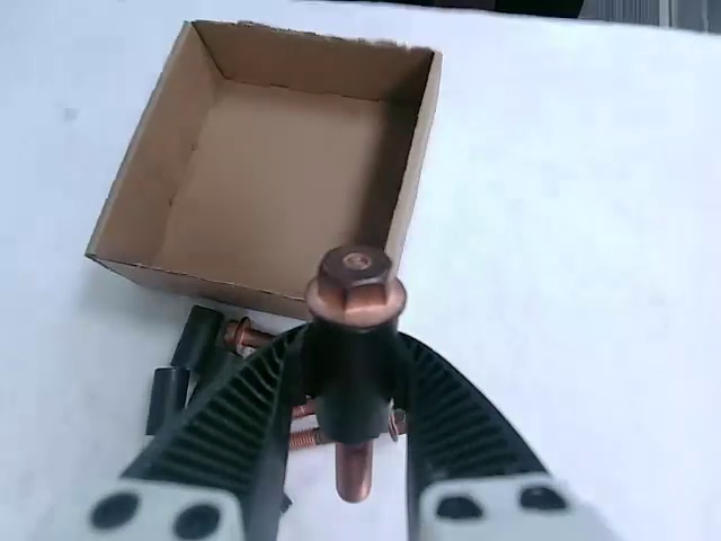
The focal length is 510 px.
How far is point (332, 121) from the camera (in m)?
0.322
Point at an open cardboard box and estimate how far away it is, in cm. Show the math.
Position in the image: (288, 170)
Edges: (233, 304), (293, 32)
Span in pixels = sqrt((293 - 233)**2 + (304 - 32)**2) = 279 px
Physical span ~ 15.7 cm
Depth = focal length * physical span / span in pixels = 510 * 15.7 / 279 = 28.7 cm
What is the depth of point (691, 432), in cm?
24.6
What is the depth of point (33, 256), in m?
0.312
